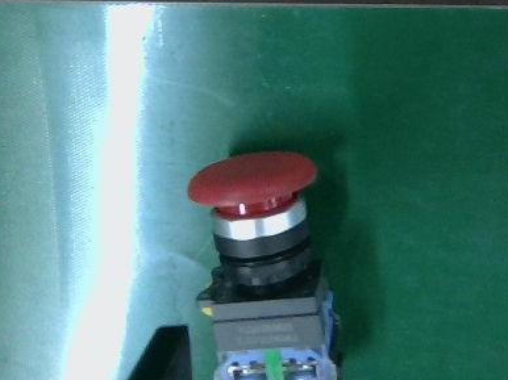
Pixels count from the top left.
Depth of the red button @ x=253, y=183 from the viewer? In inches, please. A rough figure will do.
7 inches
